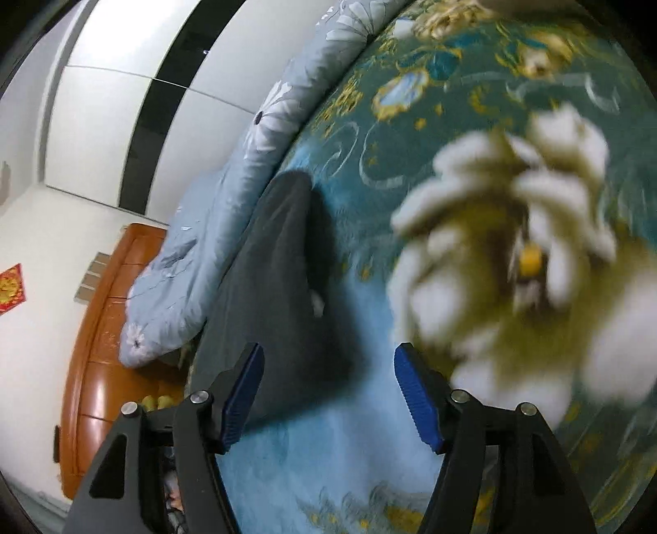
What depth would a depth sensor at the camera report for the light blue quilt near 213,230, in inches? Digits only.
23.5
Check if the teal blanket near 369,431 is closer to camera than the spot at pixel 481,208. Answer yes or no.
no
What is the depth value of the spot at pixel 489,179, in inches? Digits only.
3.9
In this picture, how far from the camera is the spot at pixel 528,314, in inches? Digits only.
2.9
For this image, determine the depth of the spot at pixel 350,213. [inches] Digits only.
8.0
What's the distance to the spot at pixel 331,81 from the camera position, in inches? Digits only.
13.1
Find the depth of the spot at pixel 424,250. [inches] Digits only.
5.1
